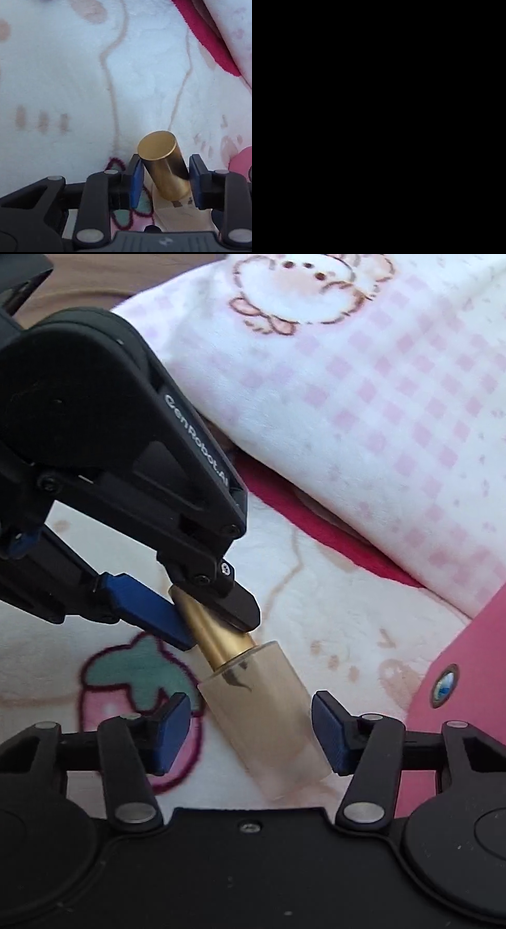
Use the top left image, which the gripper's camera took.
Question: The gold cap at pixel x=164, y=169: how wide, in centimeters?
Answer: About 2.1 cm

